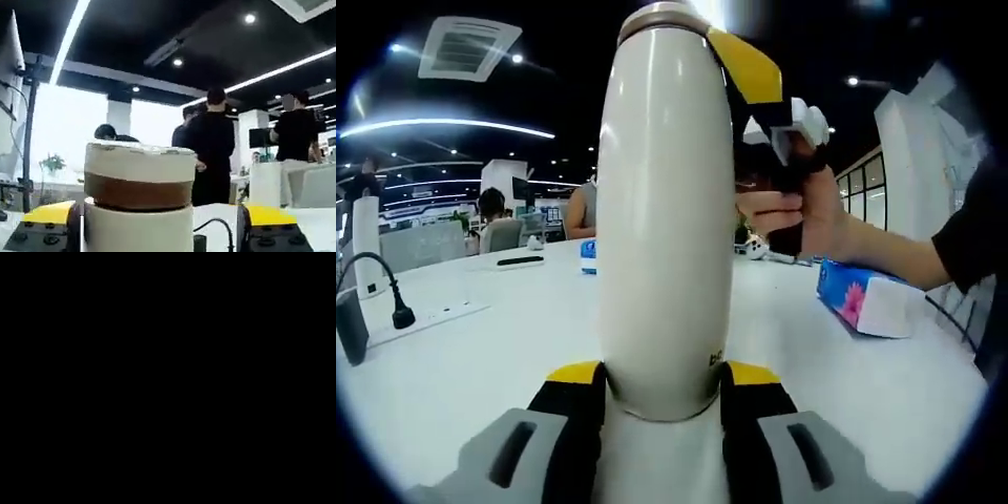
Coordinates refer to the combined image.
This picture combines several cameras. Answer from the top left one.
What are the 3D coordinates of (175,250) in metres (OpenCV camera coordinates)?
(0.004, 0.061, 0.098)

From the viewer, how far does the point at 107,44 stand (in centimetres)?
330.2

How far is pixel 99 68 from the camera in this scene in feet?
12.752

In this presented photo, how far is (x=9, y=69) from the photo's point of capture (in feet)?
2.417

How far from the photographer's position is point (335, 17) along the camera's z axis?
89.72 inches

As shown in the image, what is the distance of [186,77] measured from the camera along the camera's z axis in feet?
14.586

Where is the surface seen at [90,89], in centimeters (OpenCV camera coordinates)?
(-164.0, -75.8, 454.8)

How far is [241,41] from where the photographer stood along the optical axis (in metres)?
3.163

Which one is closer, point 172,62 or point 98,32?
point 98,32

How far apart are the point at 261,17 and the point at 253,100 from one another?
3.120 meters

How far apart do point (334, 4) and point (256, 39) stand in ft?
4.758

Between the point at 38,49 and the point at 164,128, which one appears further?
the point at 164,128

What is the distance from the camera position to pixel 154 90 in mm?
5113

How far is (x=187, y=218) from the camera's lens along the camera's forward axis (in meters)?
0.108

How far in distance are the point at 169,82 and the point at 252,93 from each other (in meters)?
2.029

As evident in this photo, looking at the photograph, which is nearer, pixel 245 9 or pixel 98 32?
pixel 245 9

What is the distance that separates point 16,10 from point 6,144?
2.270 metres
